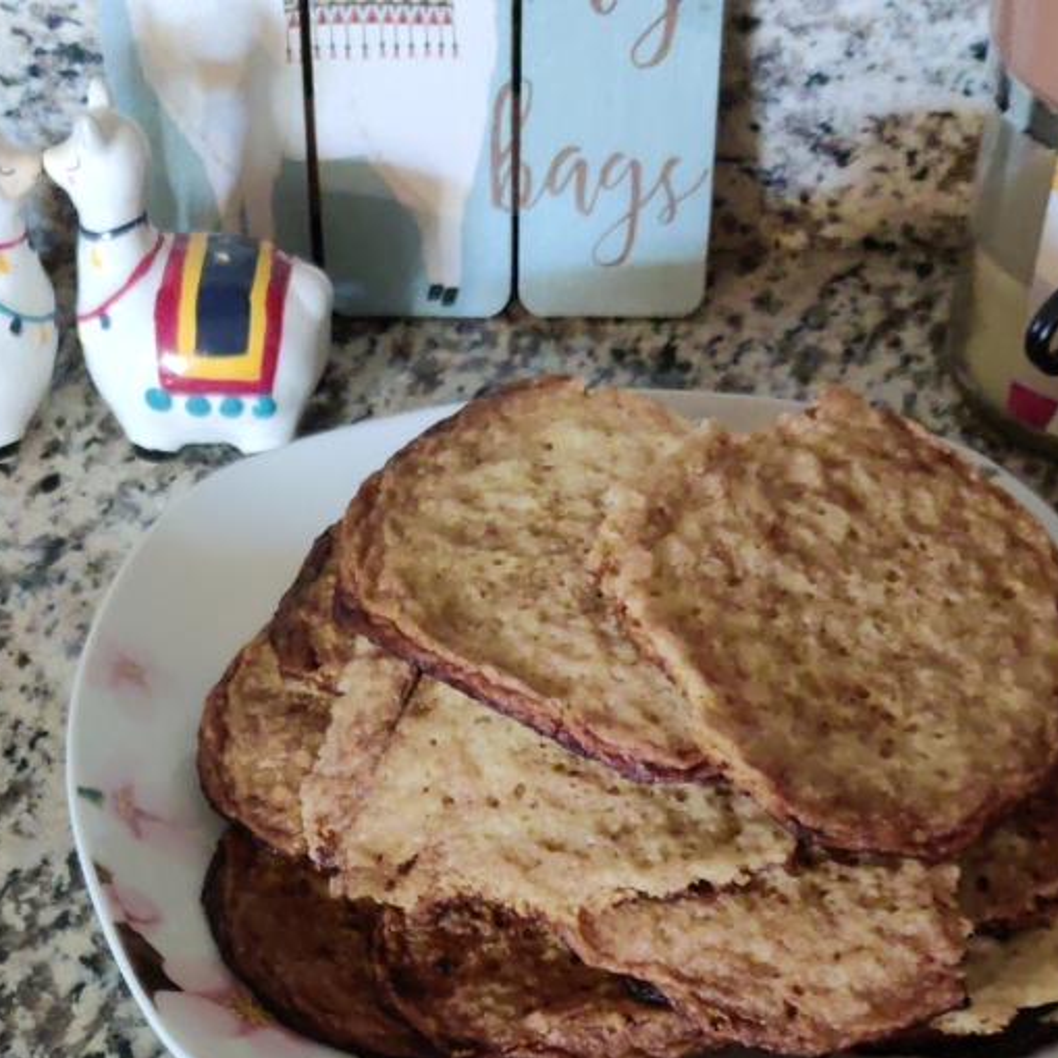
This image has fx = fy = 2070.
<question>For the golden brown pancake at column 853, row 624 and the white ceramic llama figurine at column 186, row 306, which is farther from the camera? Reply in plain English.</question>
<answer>Of the golden brown pancake at column 853, row 624 and the white ceramic llama figurine at column 186, row 306, the one with the larger depth is the white ceramic llama figurine.</answer>
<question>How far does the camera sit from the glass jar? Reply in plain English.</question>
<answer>The glass jar lies at roughly 58.1 centimetres from the camera.</answer>
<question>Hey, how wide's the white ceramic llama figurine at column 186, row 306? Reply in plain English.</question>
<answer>Edge to edge, the white ceramic llama figurine at column 186, row 306 spans 6.2 centimetres.</answer>
